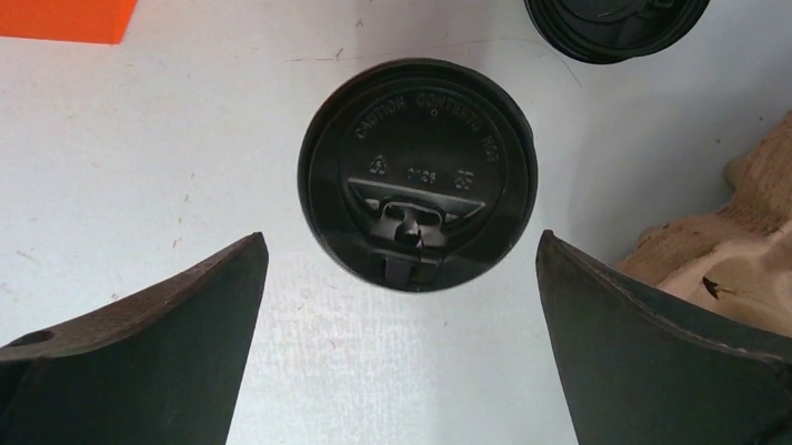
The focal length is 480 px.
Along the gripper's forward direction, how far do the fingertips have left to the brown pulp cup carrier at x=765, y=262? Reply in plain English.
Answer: Along the gripper's pointing direction, the brown pulp cup carrier at x=765, y=262 lies ahead of the fingertips by 3.4 centimeters.
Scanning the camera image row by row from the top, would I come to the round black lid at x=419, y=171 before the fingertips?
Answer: Yes.
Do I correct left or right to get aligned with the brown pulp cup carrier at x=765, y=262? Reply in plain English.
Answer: To grasp the brown pulp cup carrier at x=765, y=262, the jaws have to slide right.
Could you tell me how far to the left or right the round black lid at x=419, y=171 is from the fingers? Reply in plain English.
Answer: To line the gripper up with the round black lid at x=419, y=171, it needs to move 0.7 centimeters to the right.
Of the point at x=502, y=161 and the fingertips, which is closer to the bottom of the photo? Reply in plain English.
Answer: The fingertips are closer to the bottom edge than the point at x=502, y=161.
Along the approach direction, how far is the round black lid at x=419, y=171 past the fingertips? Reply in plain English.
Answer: Moving straight along its axis, the tool tip reaches the level of the round black lid at x=419, y=171 after 3.2 centimeters.
